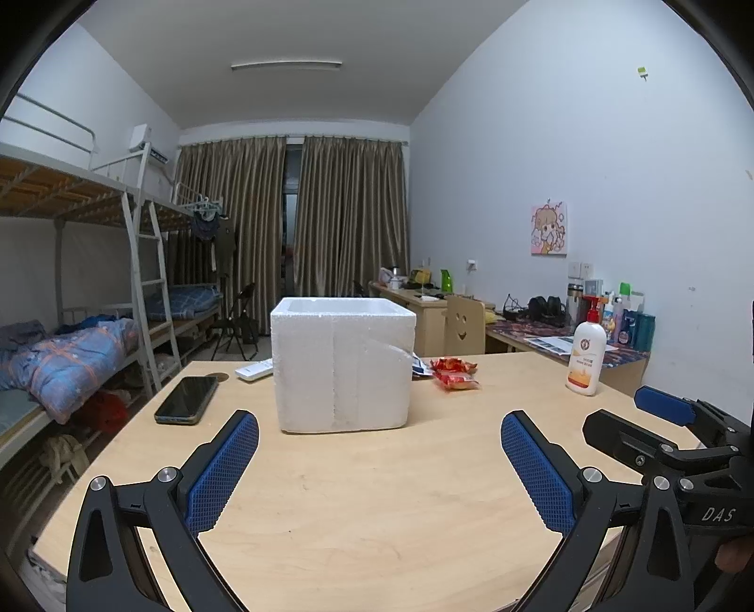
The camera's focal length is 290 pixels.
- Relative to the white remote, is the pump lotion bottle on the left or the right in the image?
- Right.
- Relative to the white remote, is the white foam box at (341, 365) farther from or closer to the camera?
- Closer.
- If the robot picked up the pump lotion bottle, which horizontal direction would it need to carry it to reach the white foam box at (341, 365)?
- Left.
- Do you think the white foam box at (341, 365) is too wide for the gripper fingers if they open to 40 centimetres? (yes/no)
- No.
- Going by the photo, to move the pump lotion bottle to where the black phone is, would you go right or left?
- Left.
